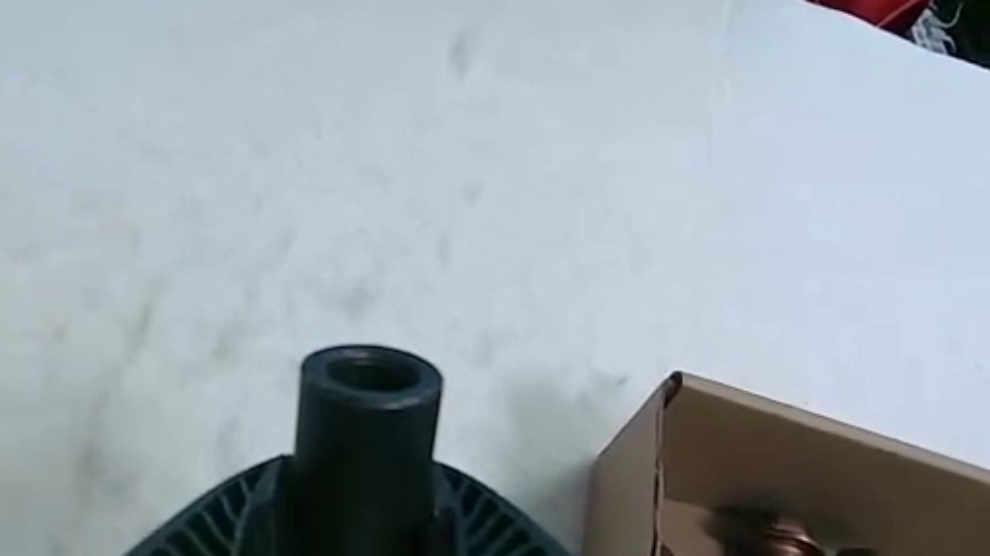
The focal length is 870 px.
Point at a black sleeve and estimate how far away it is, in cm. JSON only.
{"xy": [362, 460], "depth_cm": 12.0}
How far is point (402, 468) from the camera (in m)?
0.12
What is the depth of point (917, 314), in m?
0.32
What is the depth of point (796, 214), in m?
0.34
